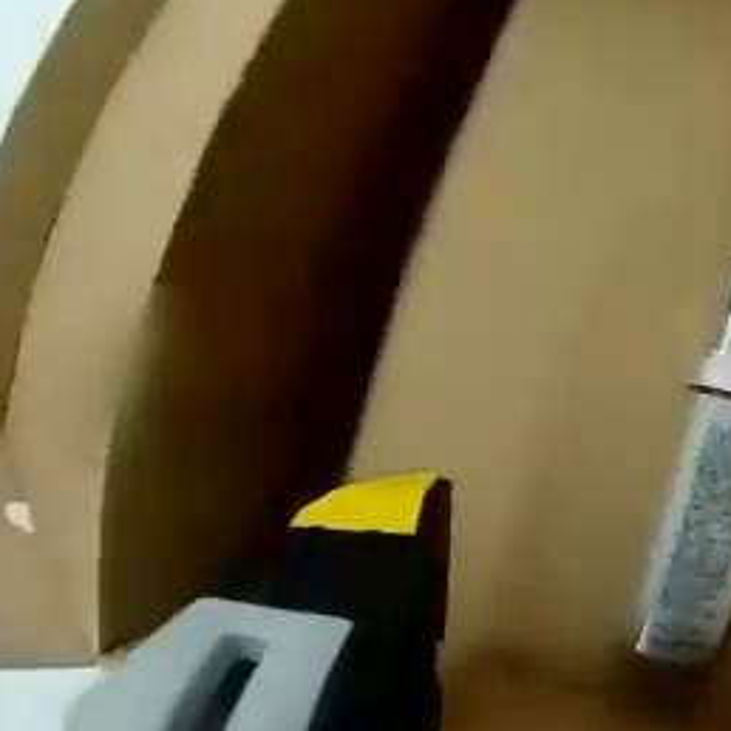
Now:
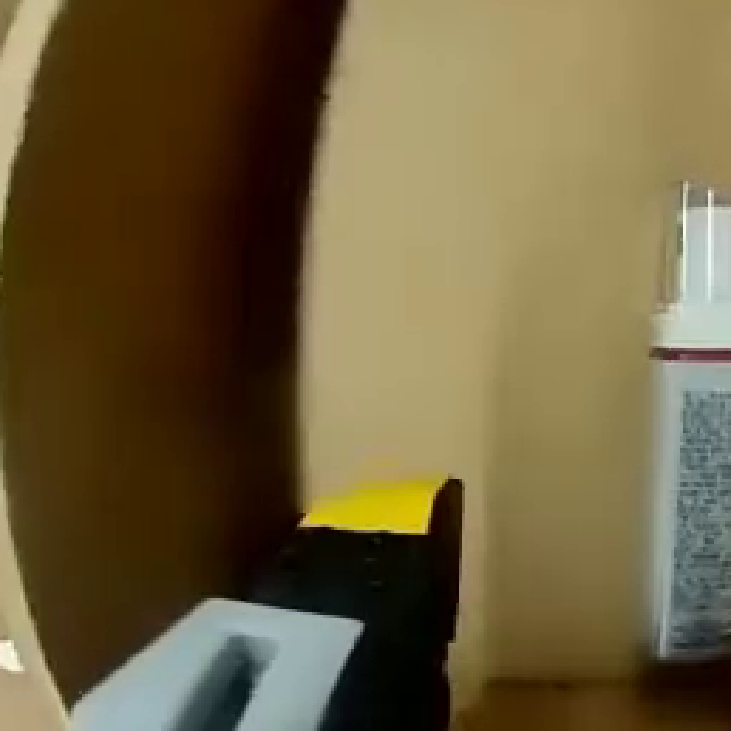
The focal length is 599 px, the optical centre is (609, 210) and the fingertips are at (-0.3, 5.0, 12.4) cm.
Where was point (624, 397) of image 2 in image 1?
[660, 420]
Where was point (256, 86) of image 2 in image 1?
[404, 115]
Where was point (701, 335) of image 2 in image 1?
out of view
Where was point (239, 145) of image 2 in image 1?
[379, 163]
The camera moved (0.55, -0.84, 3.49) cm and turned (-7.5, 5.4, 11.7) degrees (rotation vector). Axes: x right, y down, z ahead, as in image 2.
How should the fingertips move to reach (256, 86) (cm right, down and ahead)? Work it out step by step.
Match in image 1: (404, 115)
Lens distortion: too large to triangulate
Depth ≈ 13.9 cm
Right of the camera ≈ -9.5 cm
Down from the camera ≈ -3.4 cm
Offset = (right, down, depth) − fingertips = (-9.5, -3.4, 13.9) − (-0.3, 5.0, 12.4) = (-9.2, -8.4, 1.5) cm
Is that point where the fingertips would close? no
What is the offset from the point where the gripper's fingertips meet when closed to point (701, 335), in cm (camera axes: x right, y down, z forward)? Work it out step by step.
Match in image 1: out of view, so can't triangulate
Depth ≈ 13.1 cm
Right of the camera = (x − centre x) × depth / focal length = (701 − 609) × 13.1 / 599 = 2.0 cm
Down from the camera = (y − centre y) × depth / focal length = (335 − 210) × 13.1 / 599 = 2.7 cm
Offset = (right, down, depth) − fingertips = (2.0, 2.7, 13.1) − (-0.3, 5.0, 12.4) = (2.3, -2.3, 0.7) cm
Is that point where the fingertips would close? no
